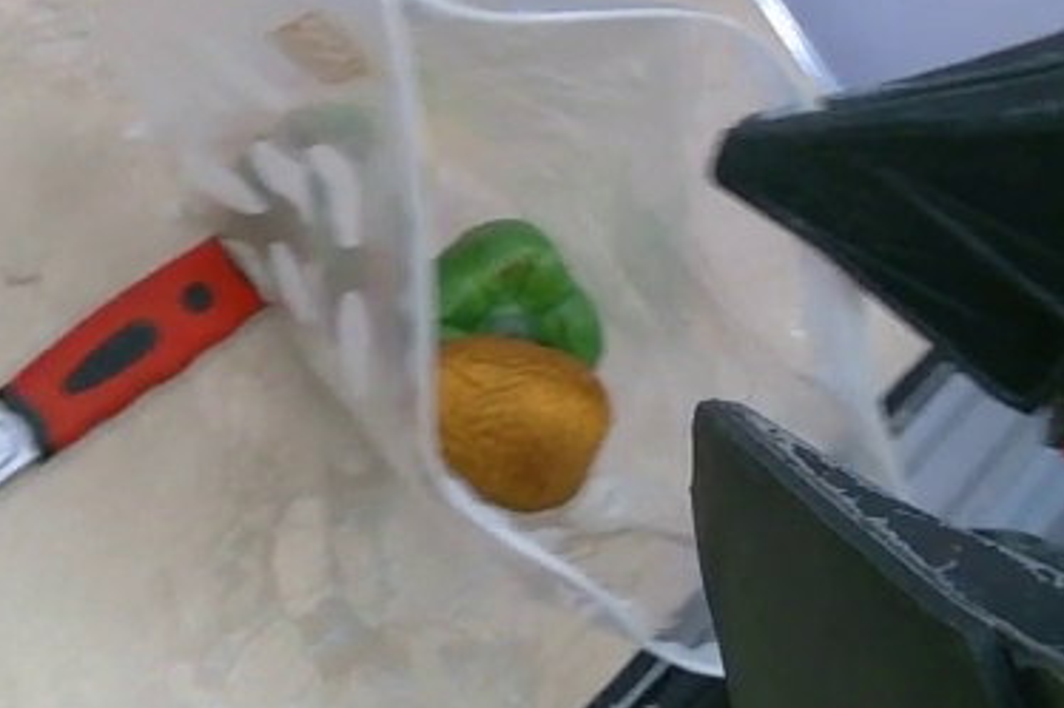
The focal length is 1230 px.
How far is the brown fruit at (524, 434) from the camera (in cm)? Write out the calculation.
True size: about 5.3 cm
Endpoints: (524, 342), (524, 510)
Size in the image = 510 - 342 = 168 px
Distance from the camera = focal length * true size / size in the image = 1230 * 5.3 / 168 = 38.8 cm
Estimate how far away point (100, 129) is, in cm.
47.4
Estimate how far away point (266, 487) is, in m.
0.455
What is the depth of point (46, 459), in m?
0.417
